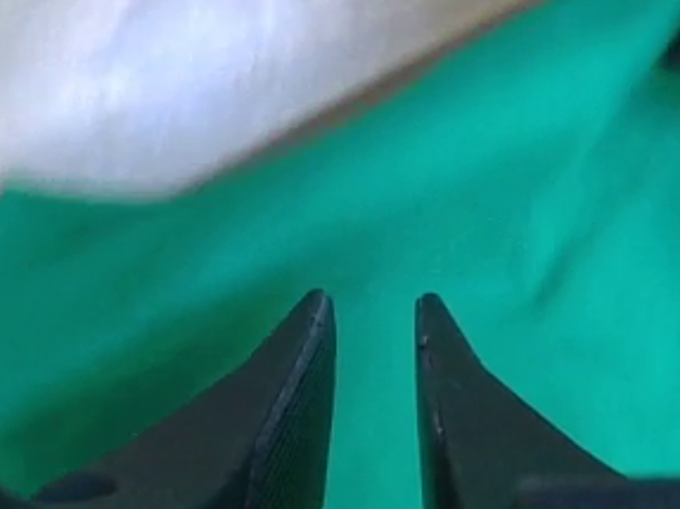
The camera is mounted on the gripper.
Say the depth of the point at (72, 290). 16.8cm.
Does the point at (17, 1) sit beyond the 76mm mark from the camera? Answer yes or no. Yes.
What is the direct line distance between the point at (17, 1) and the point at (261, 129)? 5.4cm.
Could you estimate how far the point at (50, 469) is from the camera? 16.6cm.
